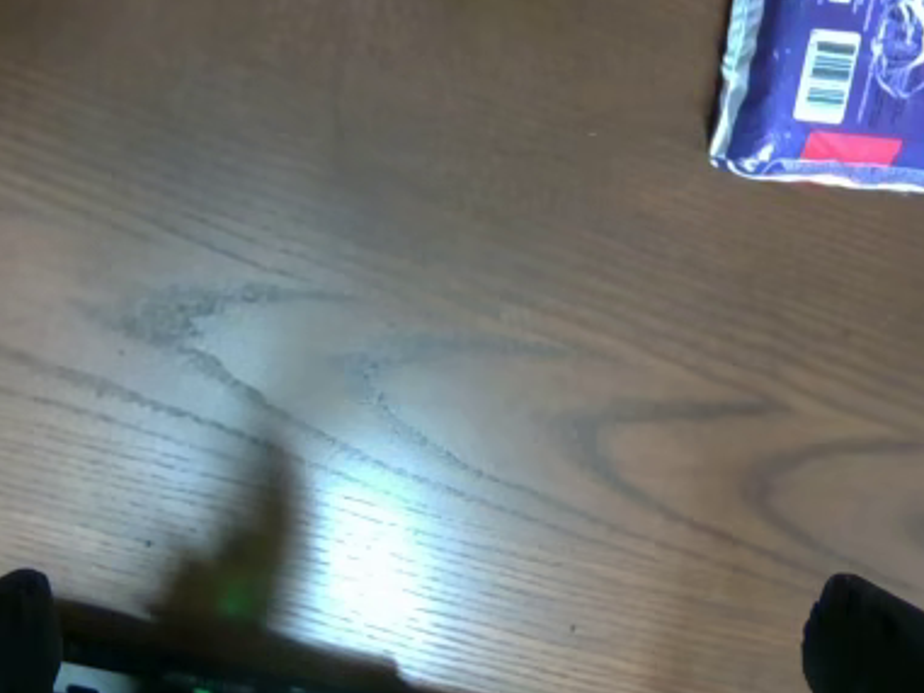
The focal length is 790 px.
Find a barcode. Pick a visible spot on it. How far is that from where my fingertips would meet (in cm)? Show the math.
Where the fingertips would meet: pixel (418, 617), depth: about 9.5 cm
Barcode: pixel (835, 44), depth: about 29.1 cm
Forward = object depth - fingertip depth = 29.1 - 9.5 = 19.6 cm
Right of the fingertips: about 15.3 cm
Down from the fingertips: about -14.4 cm
Straight-line distance = sqrt(forward^2 + right^2 + down^2) = sqrt(19.6^2 + 15.3^2 + (-14.4)^2) = 28.7 cm
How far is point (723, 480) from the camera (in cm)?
39.8
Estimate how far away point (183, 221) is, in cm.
34.7
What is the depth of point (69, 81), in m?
0.329
